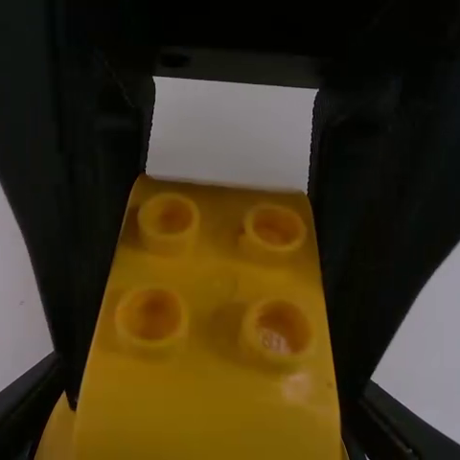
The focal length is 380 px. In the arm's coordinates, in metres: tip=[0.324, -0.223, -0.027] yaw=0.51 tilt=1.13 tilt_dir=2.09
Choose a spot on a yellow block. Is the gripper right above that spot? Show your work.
Yellow block: pixel (221, 327)
Spot straight below the gripper: (189, 369)
Gap right in the picture ≈ 0.005 m
Gap up in the picture ≈ -0.009 m, ignoring height (the point only appears above the landing spot because of the viewpoint)
Picture right, in the arm's axes = (cos(yaw), sin(yaw)) = (cos(0.51), sin(0.51)) = (0.873, 0.488)
Picture up, in the arm's axes = (-sin(yaw), cos(yaw)) = (-0.488, 0.873)
Move = gap right × picture right + gap up × picture up = 0.005 × (0.873, 0.488) + (-0.009) × (-0.488, 0.873) = (0.009, -0.005) m
Target = tip + move = (0.324, -0.223) + (0.009, -0.005) = (0.333, -0.228) m
Length of the move = √(0.009² + (-0.005)²) = 0.010 m
Lined up (within 0.02 m)? 0.010 < 0.02, so yes
